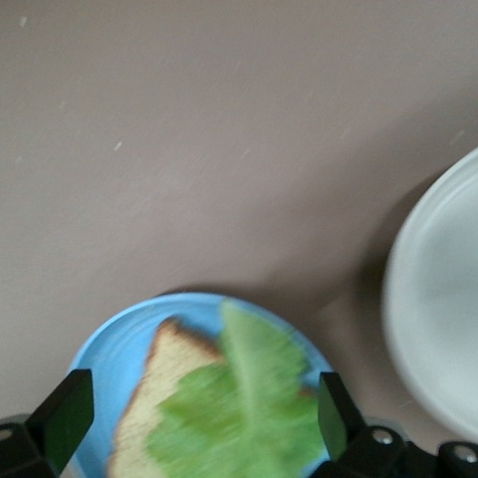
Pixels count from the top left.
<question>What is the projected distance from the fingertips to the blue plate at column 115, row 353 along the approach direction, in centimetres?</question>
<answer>10.8 cm along the approach axis.</answer>
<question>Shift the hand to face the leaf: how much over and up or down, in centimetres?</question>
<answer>Move 1.3 cm right and 5.5 cm down.</answer>
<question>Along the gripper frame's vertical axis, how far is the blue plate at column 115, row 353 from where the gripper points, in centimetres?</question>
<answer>It's 3.3 cm down.</answer>
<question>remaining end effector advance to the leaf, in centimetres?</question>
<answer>Estimated 6.2 cm.</answer>
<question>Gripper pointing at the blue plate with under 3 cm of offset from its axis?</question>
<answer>no</answer>
